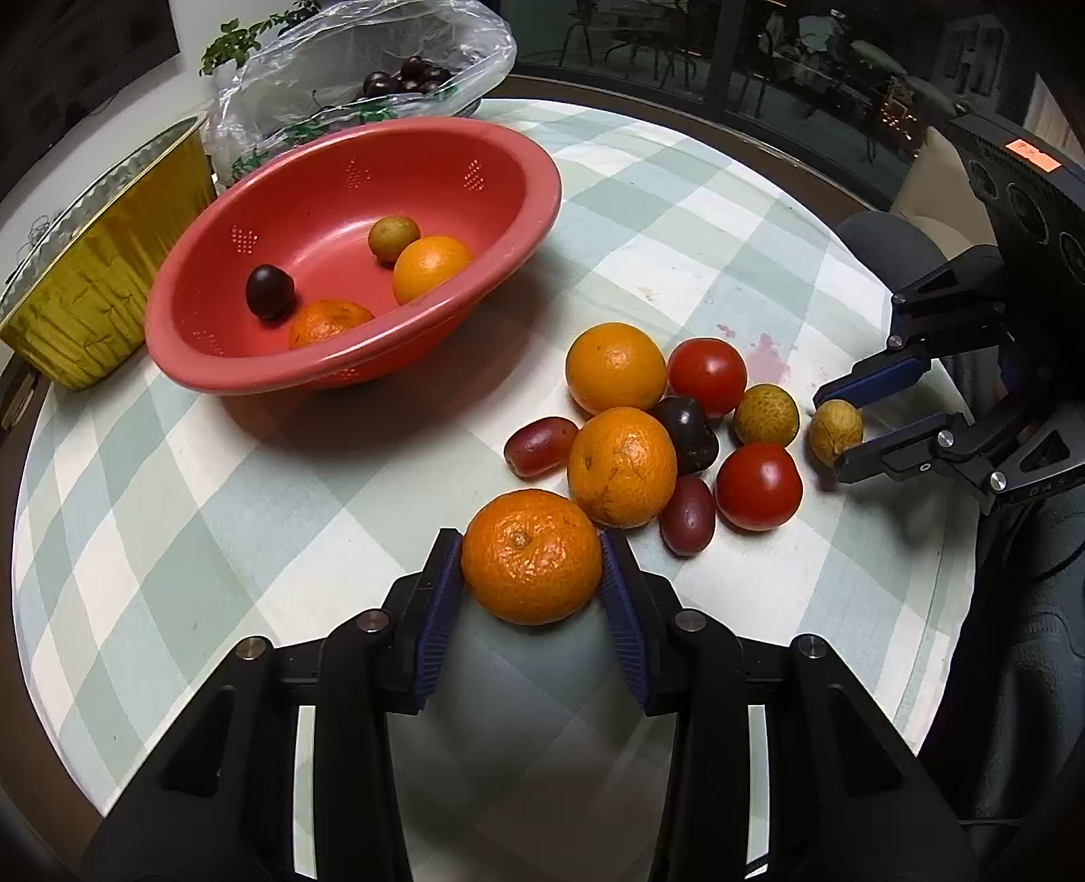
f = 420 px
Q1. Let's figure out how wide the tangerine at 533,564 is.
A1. About 39 millimetres.

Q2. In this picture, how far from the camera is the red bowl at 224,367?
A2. About 105 millimetres.

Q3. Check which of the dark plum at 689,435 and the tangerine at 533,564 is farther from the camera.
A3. The dark plum.

